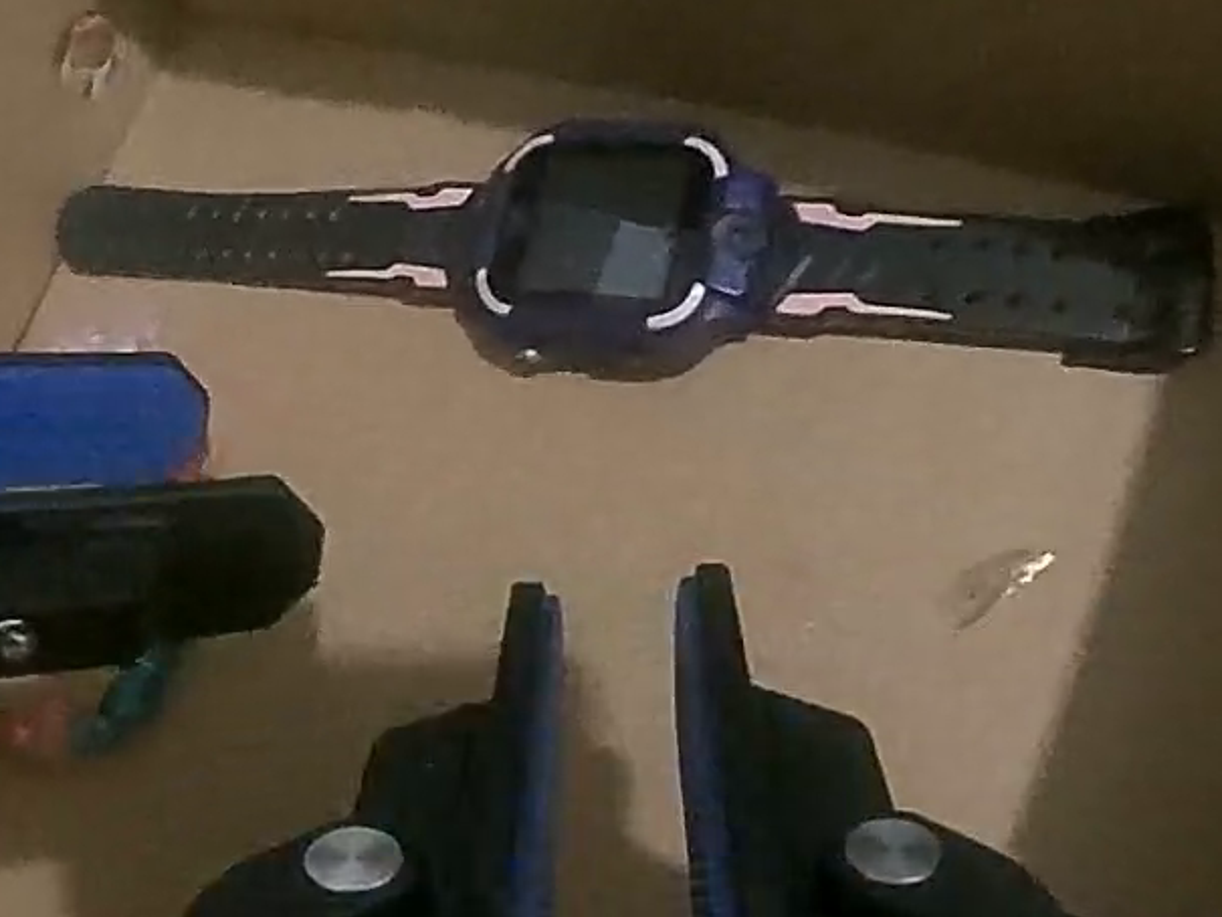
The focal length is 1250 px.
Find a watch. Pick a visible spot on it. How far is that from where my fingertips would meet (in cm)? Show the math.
Where the fingertips would meet: pixel (617, 673), depth ≈ 12.9 cm
Watch: pixel (615, 245), depth ≈ 21.0 cm
Forward = object depth − fingertip depth = 21.0 − 12.9 = 8.1 cm
Right of the fingertips ≈ 0.0 cm
Down from the fingertips ≈ -5.1 cm
Total distance = √(forward² + right² + down²) = √(8.1² + 0.0² + (-5.1)²) = 9.6 cm
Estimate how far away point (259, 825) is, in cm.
20.5
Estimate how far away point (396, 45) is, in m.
0.249
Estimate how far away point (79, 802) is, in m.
0.218
